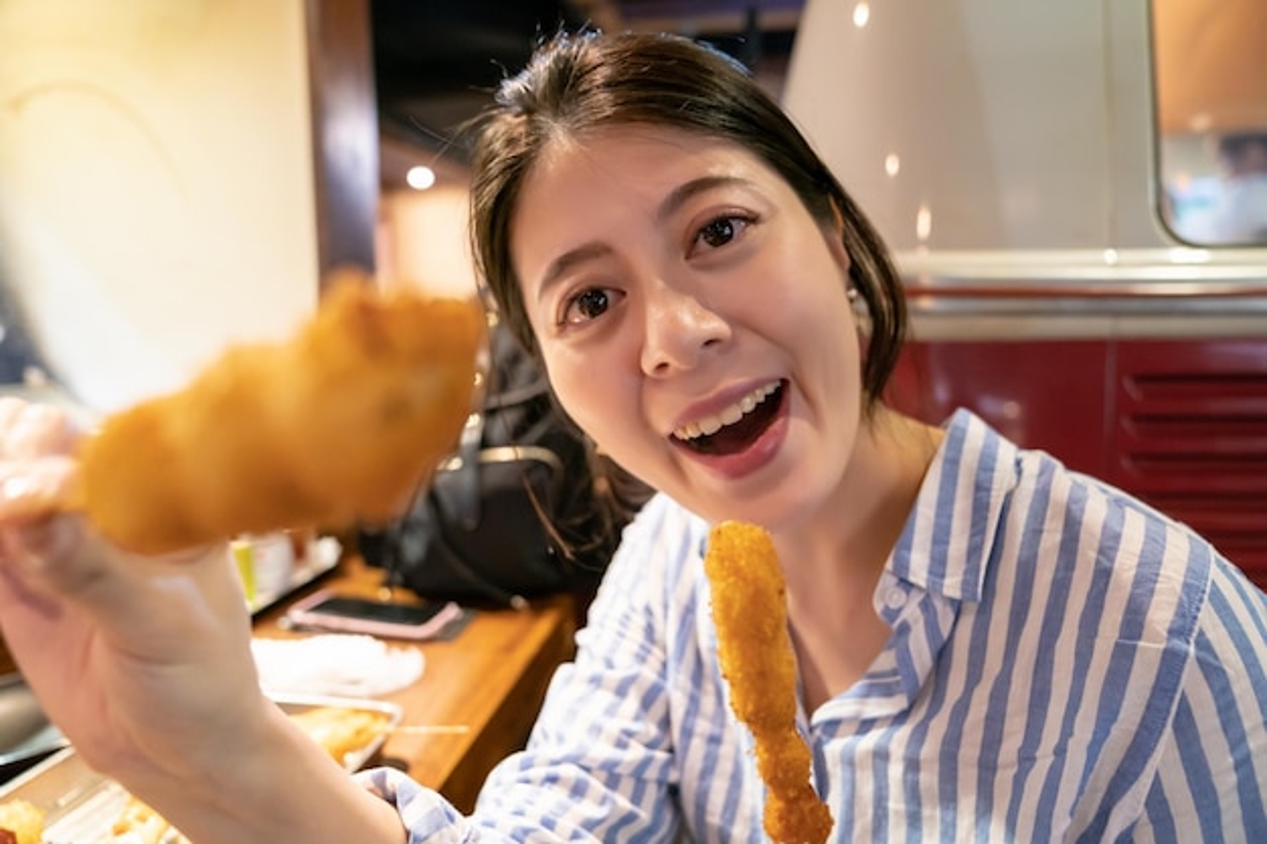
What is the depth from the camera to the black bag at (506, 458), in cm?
77.6
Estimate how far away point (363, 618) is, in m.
0.73
